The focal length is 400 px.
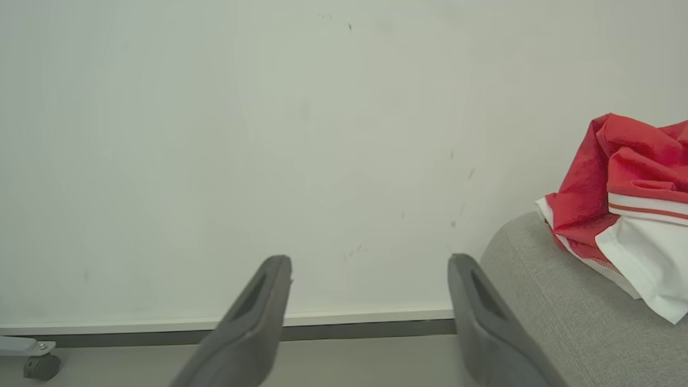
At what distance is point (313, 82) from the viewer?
0.658 meters

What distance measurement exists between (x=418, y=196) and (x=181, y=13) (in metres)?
0.460

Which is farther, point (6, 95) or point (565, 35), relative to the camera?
point (6, 95)

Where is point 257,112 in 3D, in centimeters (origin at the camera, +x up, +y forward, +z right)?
(12.9, 68.6, -13.7)

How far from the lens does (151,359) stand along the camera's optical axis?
33.04 inches

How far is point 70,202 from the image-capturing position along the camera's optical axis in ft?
2.594

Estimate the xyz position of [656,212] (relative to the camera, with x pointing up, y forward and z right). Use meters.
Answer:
(-0.013, 0.290, 0.249)

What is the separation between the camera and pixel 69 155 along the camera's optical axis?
760 millimetres

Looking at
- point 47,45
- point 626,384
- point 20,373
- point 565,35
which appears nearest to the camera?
point 626,384

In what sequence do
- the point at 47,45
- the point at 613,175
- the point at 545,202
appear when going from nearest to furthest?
the point at 613,175
the point at 545,202
the point at 47,45

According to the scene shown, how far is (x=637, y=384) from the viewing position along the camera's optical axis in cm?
24.7

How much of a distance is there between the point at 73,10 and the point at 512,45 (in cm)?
67.2

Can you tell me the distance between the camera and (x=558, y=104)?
0.608 meters

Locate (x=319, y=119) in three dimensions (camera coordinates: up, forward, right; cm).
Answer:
(11.9, 67.4, -3.7)

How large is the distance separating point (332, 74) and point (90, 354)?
80.2 centimetres

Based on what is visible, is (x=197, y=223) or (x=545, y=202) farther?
(x=197, y=223)

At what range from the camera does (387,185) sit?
69.0 centimetres

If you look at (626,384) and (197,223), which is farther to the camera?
(197,223)

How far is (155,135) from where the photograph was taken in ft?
2.378

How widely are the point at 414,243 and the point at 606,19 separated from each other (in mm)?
446

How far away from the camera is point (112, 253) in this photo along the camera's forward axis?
32.09 inches

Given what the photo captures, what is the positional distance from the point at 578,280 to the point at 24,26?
882 millimetres

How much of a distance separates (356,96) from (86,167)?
50.6 centimetres
